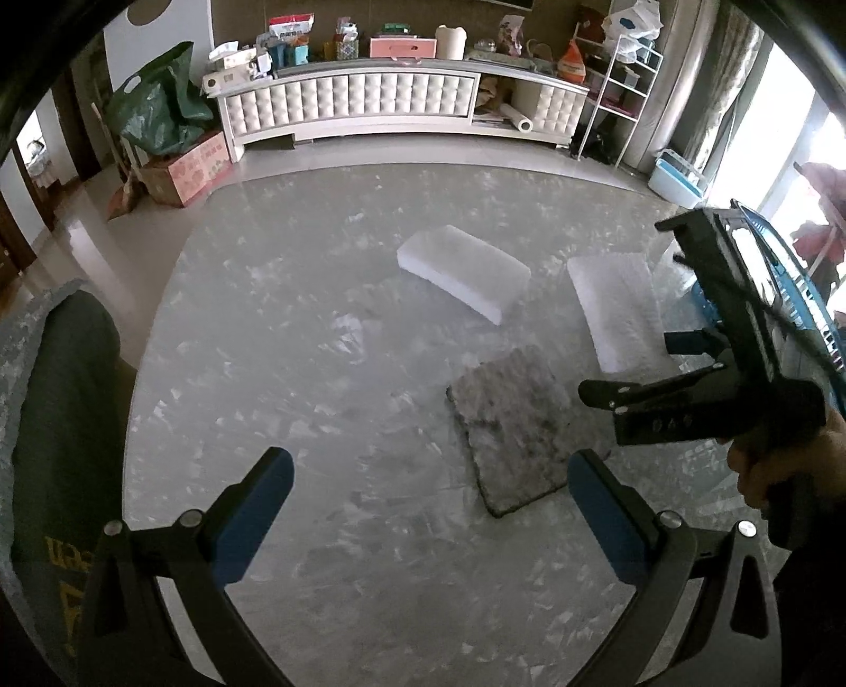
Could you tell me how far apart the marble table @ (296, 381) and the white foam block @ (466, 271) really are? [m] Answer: 0.141
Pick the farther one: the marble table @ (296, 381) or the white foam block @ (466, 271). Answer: white foam block
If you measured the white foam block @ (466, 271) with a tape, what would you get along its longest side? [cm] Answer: 9.7
